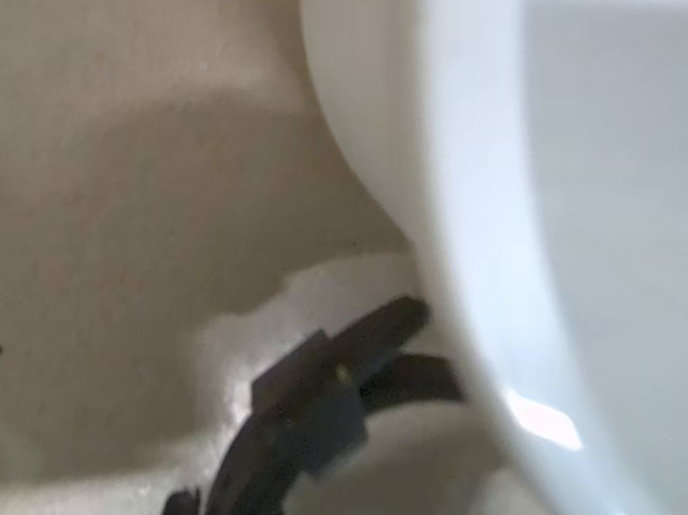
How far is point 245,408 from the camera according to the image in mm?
112

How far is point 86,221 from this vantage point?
9.4 cm

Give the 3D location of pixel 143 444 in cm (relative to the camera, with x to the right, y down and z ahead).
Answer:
(-3.2, 2.7, 10.8)

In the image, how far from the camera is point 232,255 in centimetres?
10.3

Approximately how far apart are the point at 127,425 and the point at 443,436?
0.054 m

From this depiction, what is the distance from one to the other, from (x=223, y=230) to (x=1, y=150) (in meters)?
0.034

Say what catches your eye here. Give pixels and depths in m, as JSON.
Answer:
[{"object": "white storage box", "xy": [491, 177], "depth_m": 0.037}]

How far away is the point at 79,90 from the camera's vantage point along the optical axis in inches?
3.44

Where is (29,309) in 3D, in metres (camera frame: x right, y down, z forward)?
(-0.047, 0.007, 0.095)

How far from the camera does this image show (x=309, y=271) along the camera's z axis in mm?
108

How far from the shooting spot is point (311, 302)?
0.110 metres

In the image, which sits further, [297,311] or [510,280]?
[297,311]

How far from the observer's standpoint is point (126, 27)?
87 millimetres

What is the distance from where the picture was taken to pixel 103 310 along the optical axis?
9.9cm

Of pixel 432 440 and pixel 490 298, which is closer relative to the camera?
pixel 490 298

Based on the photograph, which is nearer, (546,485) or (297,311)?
(546,485)
